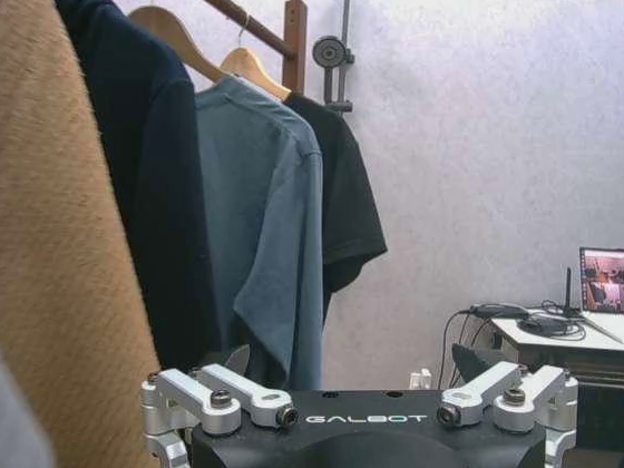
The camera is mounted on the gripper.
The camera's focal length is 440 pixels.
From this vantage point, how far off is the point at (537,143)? roughly 1666 millimeters
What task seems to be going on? The robot seems to be handling clothes on a hanging rack.
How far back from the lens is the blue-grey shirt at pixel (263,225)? roughly 546 millimeters
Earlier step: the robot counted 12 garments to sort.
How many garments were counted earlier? 12 garments
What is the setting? An indoor room with a pale wall
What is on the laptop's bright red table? The table isn't red; its top is white or pale.
